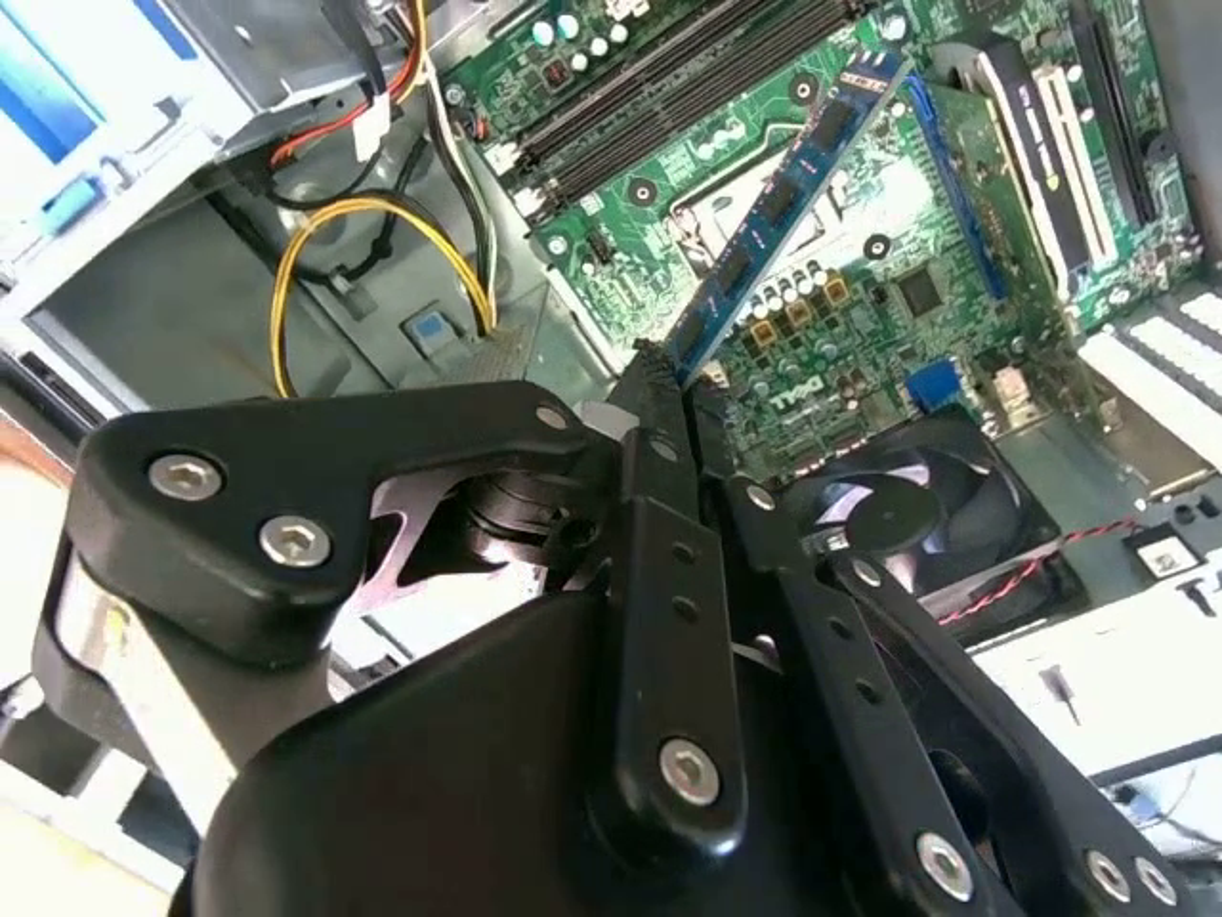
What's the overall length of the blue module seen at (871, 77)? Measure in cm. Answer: 7.2
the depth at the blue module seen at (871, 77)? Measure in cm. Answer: 14.6
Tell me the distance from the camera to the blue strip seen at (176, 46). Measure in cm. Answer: 15.9
